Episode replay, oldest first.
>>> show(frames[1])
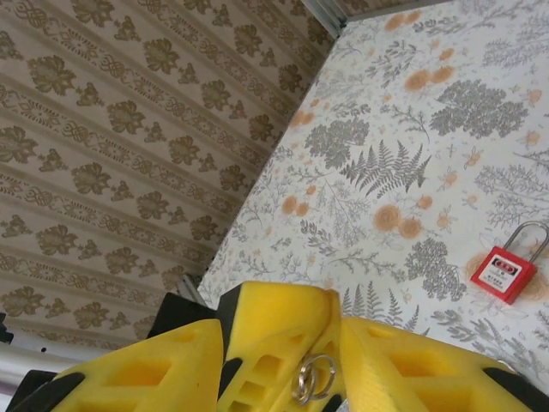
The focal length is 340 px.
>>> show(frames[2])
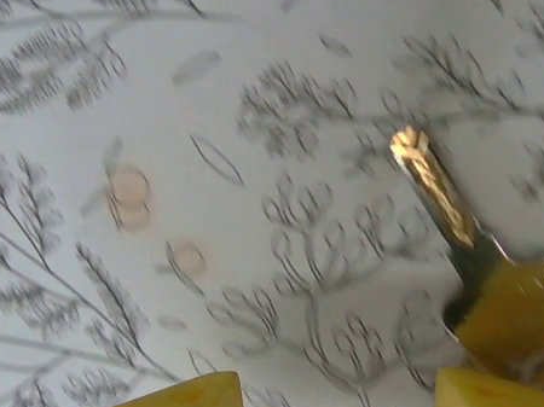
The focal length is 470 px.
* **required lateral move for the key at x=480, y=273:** right
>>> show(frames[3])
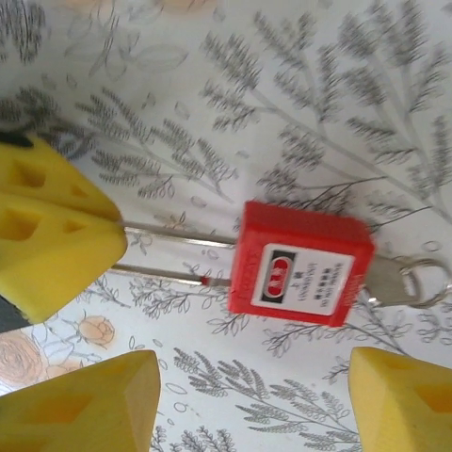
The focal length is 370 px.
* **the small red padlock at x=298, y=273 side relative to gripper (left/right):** right
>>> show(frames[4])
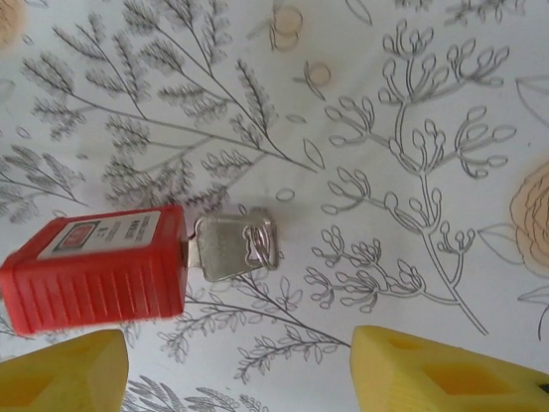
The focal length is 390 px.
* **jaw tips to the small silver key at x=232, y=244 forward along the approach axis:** 0.054 m
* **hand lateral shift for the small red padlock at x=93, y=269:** left 0.037 m
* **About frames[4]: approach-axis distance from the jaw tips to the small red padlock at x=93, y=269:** 0.012 m
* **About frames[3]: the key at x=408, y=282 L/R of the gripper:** right
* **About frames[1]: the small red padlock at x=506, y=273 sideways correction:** right 0.227 m
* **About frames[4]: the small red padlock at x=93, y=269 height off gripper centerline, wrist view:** up 0.014 m
